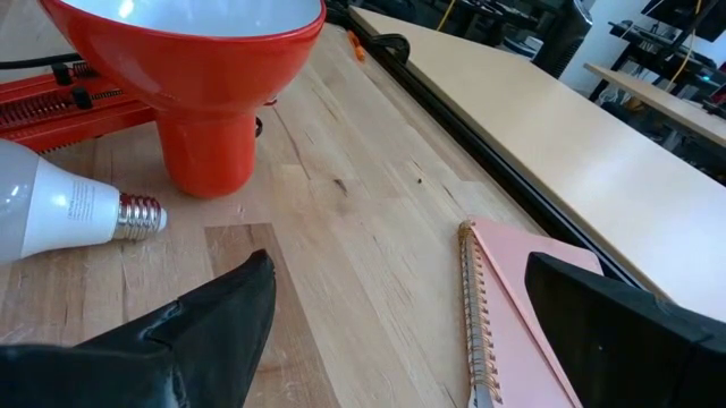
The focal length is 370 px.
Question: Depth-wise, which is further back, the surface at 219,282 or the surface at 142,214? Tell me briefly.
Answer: My answer is the surface at 142,214.

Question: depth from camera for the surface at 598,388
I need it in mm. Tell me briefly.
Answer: Maybe 78 mm.

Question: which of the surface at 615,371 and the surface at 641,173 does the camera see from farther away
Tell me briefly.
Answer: The surface at 641,173 is more distant.

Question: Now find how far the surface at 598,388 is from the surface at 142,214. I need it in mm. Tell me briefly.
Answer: It comes to 211 mm.

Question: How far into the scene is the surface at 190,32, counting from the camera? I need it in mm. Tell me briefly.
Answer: I'd estimate 210 mm.

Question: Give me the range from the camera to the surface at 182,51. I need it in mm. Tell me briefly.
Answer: I'd say 134 mm.

